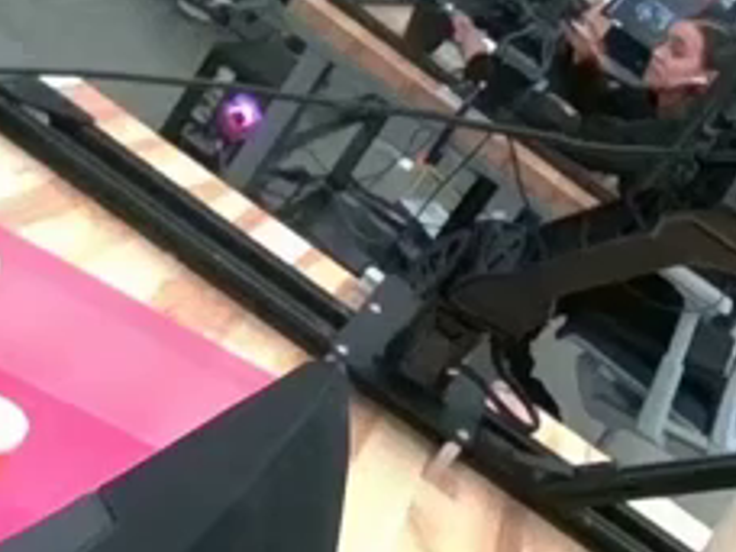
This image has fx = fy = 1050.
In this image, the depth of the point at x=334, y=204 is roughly two hundred seventy-five centimetres.
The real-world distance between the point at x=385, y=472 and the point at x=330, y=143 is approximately two hundred sixteen centimetres.
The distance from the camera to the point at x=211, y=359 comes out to fifty-seven centimetres.
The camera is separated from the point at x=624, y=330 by two hundred twenty centimetres.
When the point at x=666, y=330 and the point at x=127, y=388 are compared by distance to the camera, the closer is the point at x=127, y=388.
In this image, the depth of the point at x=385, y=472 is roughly seventy centimetres.
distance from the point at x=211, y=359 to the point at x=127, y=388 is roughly five centimetres
